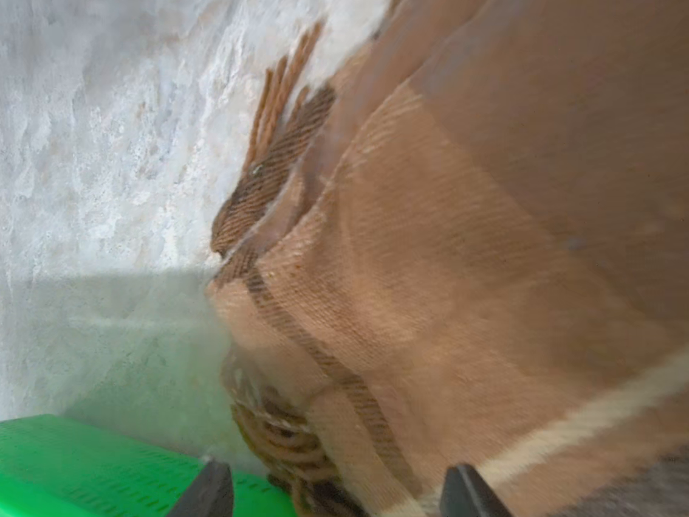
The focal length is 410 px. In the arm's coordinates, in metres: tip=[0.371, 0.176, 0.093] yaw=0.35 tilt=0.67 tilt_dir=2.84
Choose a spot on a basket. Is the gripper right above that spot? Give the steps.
Basket: at (76, 485)
Spot straight below the gripper: (455, 355)
Error right in the image ≈ -0.168 m
Error up in the image ≈ -0.075 m
Image right, in the arm's axes = (cos(yaw), sin(yaw)) = (cos(0.35), sin(0.35)) = (0.939, 0.343)
Image up, in the arm's axes = (-sin(yaw), cos(yaw)) = (-0.343, 0.939)
Move = error right × image right + error up × image up = -0.168 × (0.939, 0.343) + (-0.075) × (-0.343, 0.939) = (-0.132, -0.128) m
Target = tip + move = (0.371, 0.176) + (-0.132, -0.128) = (0.239, 0.048) m
Distance to move = √((-0.132)² + (-0.128)²) = 0.184 m
Lined up (within 0.02 m)? 0.184 ≥ 0.02, so no
